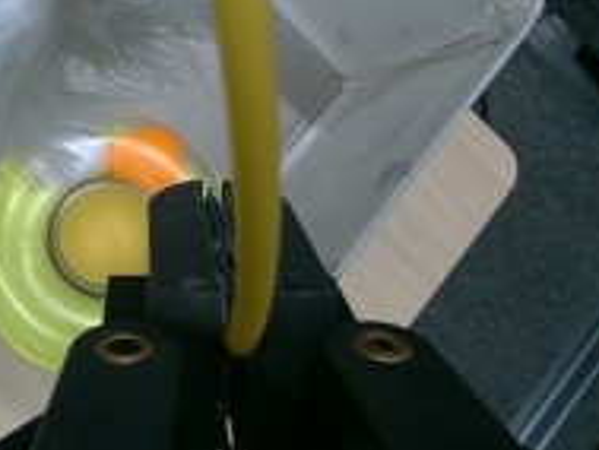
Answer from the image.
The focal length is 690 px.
[INFO] the spot at pixel (213,410) depth value: 85 mm
[INFO] viewer distance to the spot at pixel (289,312): 84 mm
[INFO] depth to the spot at pixel (534,201): 1376 mm
[INFO] the spot at pixel (448,153) farther than the spot at pixel (280,359) by: 492 mm
[INFO] farthest of the spot at pixel (232,331) and the spot at pixel (515,274): the spot at pixel (515,274)
